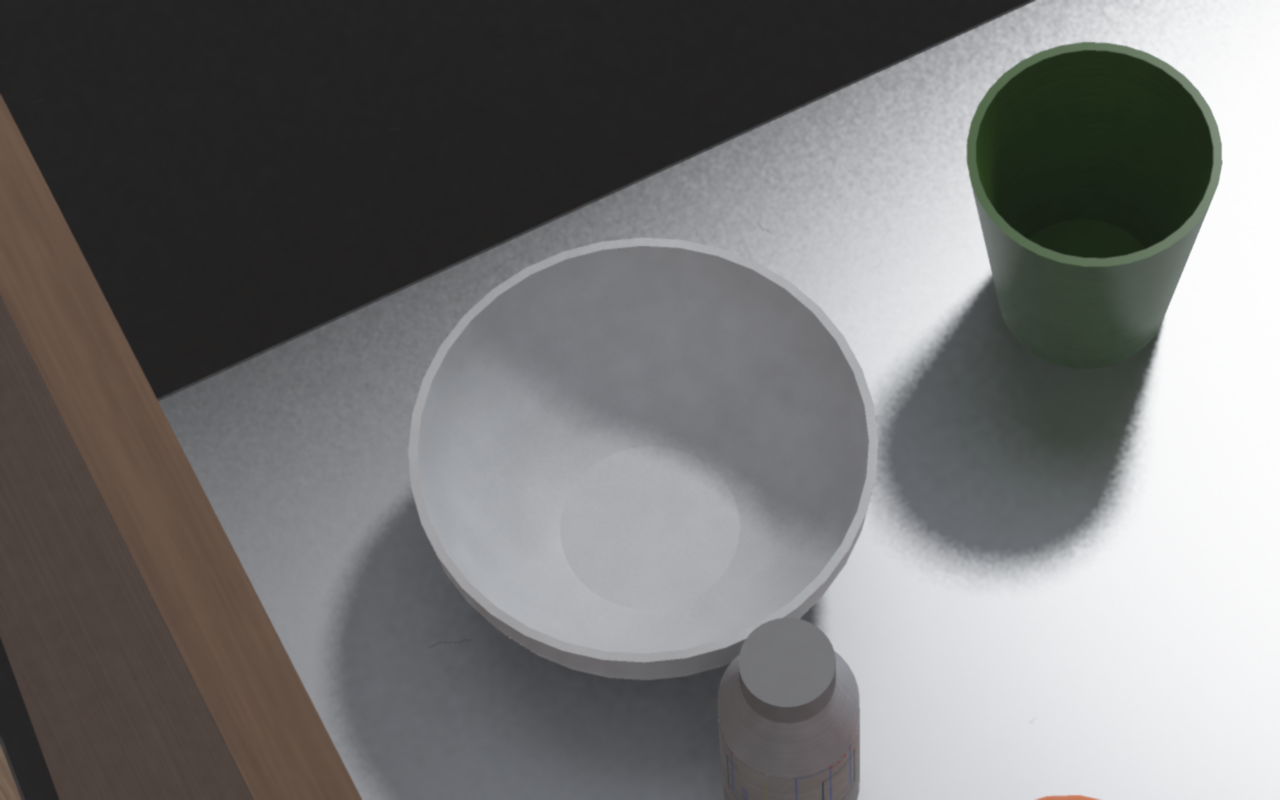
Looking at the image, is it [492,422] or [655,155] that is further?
[655,155]

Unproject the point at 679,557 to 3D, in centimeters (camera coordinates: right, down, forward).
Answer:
(1.3, 5.2, 177.6)

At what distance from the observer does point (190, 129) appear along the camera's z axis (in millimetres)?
2015

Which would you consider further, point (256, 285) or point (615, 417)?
point (256, 285)

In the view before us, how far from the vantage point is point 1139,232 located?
1818 mm

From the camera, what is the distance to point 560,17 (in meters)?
2.076

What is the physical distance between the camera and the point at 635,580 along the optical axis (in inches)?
69.82

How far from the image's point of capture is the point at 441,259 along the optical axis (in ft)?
7.209

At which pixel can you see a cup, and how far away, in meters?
[1091,192], 1.813 meters

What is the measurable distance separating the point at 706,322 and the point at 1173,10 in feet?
0.702

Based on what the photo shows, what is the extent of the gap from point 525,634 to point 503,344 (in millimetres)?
118

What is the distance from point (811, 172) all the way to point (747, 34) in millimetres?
323

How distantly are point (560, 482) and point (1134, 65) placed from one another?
9.27 inches

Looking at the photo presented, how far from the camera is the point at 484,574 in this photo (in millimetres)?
1753

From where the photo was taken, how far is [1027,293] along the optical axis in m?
1.755

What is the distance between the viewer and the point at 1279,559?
177.2cm

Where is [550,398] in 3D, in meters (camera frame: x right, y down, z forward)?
(-0.030, -0.001, 1.789)

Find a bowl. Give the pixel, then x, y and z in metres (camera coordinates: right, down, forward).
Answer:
(643, 456), at (0.001, 0.019, 1.793)

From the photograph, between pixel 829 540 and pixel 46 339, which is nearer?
pixel 46 339
